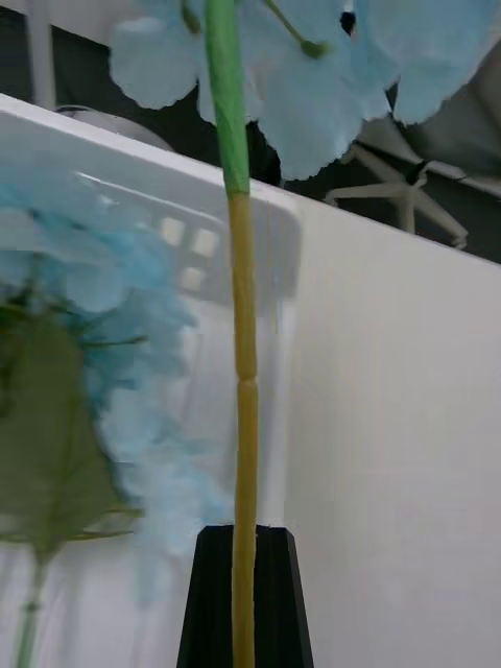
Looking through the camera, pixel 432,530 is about 324 millimetres away.
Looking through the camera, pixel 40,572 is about 220 millimetres away.
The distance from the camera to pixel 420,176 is 1700 millimetres.
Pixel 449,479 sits 353 millimetres from the camera.
